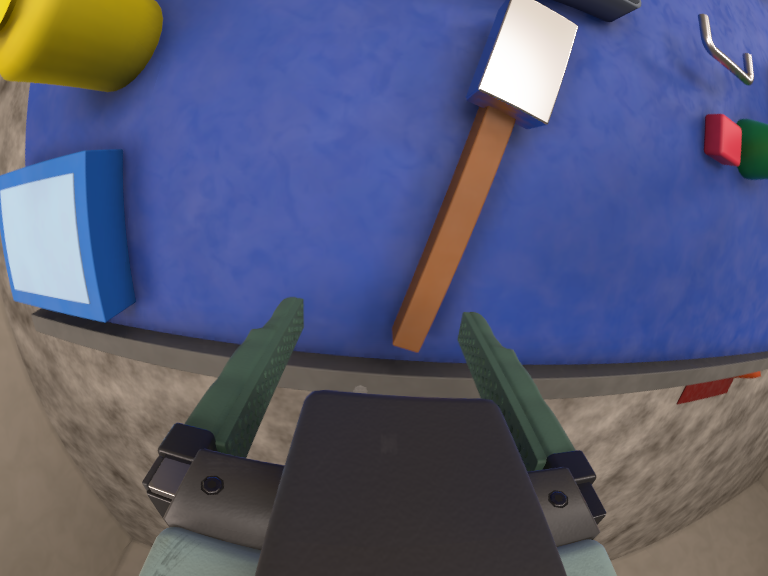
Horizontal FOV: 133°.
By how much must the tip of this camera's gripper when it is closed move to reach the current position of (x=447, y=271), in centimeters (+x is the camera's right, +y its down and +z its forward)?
(5.3, -3.0, 10.1)

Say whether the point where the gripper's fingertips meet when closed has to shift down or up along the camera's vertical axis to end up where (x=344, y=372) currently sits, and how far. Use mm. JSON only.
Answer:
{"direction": "down", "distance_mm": 65}

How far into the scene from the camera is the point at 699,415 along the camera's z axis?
63.28 inches

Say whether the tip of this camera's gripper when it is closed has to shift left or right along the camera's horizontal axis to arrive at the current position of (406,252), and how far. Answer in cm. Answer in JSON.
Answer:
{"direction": "right", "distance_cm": 2.1}

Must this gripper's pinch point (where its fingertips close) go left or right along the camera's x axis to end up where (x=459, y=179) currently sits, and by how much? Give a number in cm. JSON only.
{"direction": "right", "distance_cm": 6.0}

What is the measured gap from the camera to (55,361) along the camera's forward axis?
145.5 centimetres

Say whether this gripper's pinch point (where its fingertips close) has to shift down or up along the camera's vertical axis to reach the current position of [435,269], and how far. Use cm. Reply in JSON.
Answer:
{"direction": "up", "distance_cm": 3.2}

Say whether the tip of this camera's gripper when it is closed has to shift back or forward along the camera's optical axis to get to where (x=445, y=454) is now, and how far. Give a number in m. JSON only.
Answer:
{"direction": "back", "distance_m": 0.130}

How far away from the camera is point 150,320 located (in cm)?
32.7

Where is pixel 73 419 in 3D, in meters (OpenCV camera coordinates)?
(-2.496, 1.057, 1.655)

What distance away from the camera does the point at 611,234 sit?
289mm

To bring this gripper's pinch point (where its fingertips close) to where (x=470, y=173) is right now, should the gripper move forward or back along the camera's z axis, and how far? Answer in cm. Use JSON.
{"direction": "forward", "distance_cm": 7.3}

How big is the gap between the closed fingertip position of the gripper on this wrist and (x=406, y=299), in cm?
13.3

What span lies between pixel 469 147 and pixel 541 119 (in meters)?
0.064

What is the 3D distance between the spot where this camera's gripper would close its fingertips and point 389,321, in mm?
157

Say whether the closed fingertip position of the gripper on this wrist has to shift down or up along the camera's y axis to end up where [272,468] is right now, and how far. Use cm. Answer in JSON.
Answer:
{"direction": "down", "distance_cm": 1.9}

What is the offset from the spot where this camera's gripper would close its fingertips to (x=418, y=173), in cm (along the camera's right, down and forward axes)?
(3.1, -11.6, 10.6)

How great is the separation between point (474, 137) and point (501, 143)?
0.87 inches

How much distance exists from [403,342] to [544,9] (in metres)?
0.309

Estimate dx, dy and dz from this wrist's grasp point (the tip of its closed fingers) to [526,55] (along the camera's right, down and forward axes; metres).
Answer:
(0.105, -0.187, 0.016)
